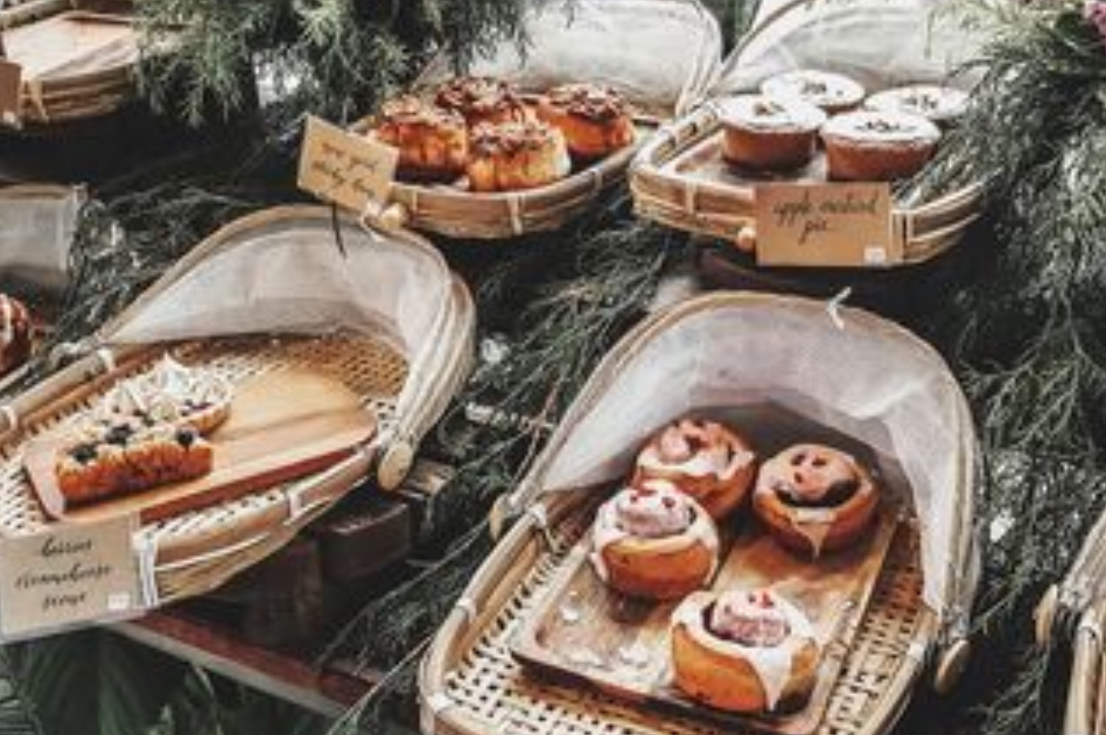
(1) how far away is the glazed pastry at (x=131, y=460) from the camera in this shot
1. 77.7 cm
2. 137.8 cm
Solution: 2
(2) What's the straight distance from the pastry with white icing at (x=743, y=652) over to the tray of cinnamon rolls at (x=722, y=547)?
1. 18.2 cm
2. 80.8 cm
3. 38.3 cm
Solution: 1
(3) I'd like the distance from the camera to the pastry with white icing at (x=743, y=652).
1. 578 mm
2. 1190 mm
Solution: 2
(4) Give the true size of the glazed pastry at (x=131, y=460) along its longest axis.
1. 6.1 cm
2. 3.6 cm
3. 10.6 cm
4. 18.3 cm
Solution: 3
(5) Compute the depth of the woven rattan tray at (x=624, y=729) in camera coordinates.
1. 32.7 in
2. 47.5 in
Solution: 2
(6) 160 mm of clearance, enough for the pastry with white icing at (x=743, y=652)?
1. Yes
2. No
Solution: 1
